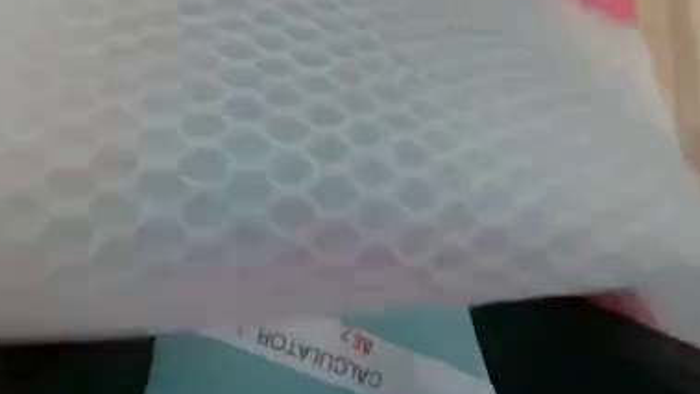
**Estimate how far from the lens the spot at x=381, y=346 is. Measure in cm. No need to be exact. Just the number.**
16

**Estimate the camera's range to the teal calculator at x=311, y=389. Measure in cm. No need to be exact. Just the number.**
15

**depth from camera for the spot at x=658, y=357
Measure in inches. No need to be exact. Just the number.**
3

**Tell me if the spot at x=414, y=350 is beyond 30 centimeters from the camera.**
No

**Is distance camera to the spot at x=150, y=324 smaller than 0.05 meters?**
No

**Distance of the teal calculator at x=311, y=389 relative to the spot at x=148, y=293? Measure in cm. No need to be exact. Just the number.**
8

